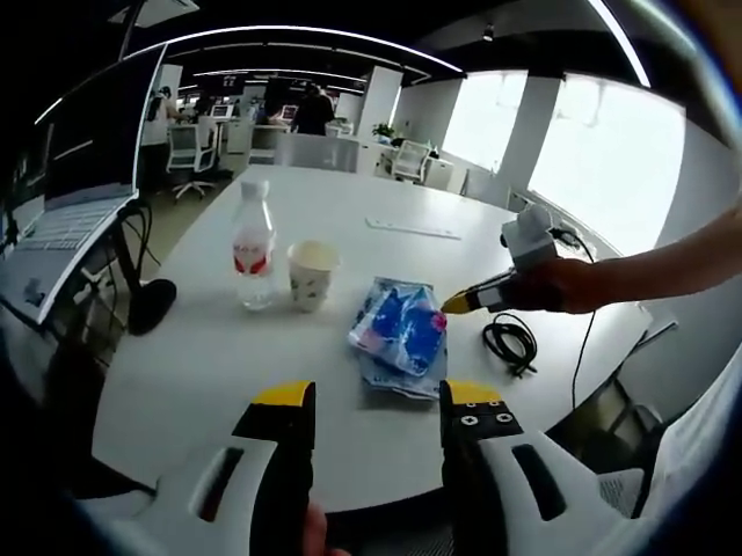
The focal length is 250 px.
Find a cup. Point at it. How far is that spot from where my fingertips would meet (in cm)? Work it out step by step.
Where the fingertips would meet: at (373, 371), depth ~ 12.4 cm
Cup: at (313, 260), depth ~ 33.7 cm
Forward = object depth - fingertip depth = 33.7 - 12.4 = 21.3 cm
Right of the fingertips ~ -8.9 cm
Down from the fingertips ~ -7.4 cm
Straight-line distance = sqrt(forward**2 + right**2 + down**2) = sqrt(21.3**2 + (-8.9)**2 + (-7.4)**2) = 24.2 cm
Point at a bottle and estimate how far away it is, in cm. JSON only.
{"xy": [253, 243], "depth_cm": 25.2}
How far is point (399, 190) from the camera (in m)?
1.02
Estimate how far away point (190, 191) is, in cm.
231.1
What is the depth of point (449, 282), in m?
0.49
